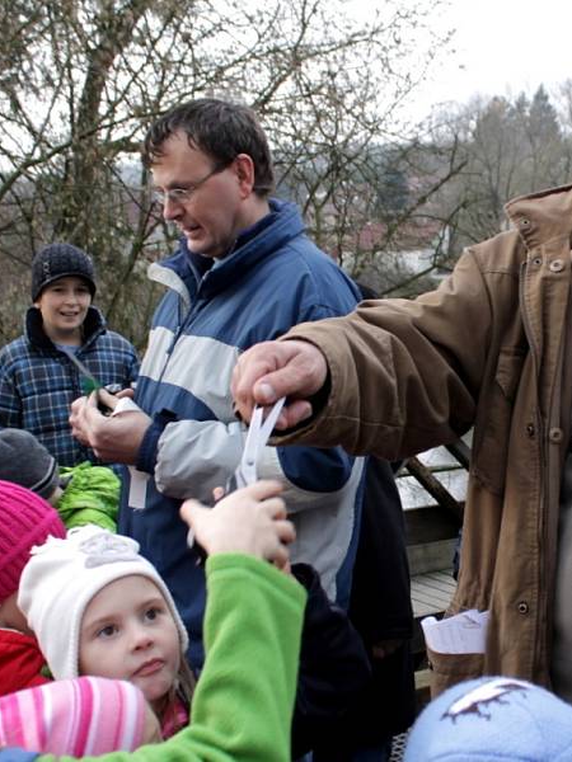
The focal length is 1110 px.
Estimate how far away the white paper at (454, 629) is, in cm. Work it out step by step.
Edge pixels: (420, 626), (489, 623)
True size ≈ 14.3 cm
Apparent size = √((489 - 420)² + (626 - 623)²) = 69 px
Distance = focal length · true size / apparent size = 1110 · 14.3 / 69 = 230.0 cm
